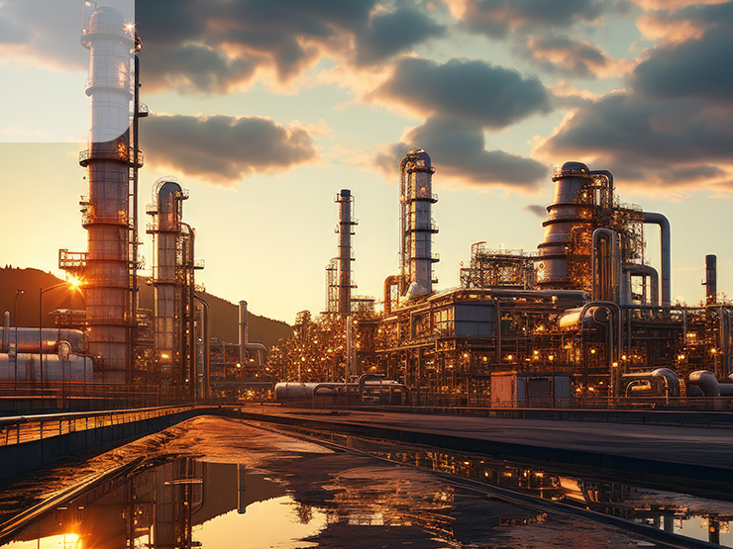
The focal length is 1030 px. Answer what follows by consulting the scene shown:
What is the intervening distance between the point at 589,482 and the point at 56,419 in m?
13.3

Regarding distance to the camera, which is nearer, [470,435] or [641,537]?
[641,537]

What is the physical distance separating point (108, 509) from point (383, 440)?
20560mm

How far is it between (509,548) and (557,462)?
479 inches

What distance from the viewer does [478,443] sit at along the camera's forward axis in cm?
2639

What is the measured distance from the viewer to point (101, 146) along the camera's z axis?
75174mm

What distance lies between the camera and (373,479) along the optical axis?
17.4 m

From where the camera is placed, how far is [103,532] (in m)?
11.0

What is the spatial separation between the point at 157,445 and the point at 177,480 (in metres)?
13.1

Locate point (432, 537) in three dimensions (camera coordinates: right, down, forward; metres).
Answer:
(0.67, 2.65, 10.29)

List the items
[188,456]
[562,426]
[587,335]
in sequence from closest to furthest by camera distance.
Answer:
[188,456], [562,426], [587,335]

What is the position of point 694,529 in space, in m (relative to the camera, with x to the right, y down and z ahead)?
(3.48, 2.72, 10.63)

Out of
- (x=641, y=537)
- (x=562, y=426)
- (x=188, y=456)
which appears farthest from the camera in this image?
(x=562, y=426)

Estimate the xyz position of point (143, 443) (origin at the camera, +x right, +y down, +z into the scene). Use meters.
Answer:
(-6.70, 5.12, 31.78)

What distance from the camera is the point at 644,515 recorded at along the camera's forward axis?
38.7 ft

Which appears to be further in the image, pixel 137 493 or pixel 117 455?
pixel 117 455

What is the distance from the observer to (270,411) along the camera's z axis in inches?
3055

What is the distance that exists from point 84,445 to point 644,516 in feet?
61.5

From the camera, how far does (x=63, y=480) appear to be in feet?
58.9

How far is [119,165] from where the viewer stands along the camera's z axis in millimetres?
75955

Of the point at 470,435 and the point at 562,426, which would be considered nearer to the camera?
the point at 470,435

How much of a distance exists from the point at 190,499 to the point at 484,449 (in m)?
12.6

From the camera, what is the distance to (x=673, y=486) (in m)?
15.7
